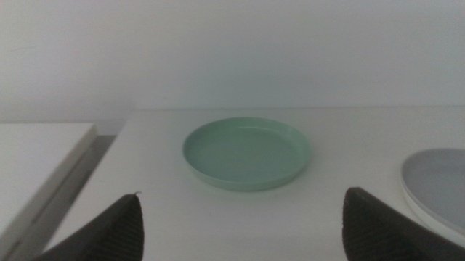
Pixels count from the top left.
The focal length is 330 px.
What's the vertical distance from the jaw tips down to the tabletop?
17.8 cm.
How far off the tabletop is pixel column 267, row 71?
7.5 cm.
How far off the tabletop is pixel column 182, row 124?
0.0 cm.
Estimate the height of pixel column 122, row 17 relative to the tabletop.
17.3 cm.
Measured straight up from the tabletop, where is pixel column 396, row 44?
12.0 cm.
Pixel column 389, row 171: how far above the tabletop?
0.0 cm.
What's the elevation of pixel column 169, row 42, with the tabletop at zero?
13.0 cm.
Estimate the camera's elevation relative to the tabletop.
25.8 cm.
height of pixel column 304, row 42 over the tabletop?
12.6 cm.
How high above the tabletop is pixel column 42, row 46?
12.7 cm.
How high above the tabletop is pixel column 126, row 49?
11.8 cm.
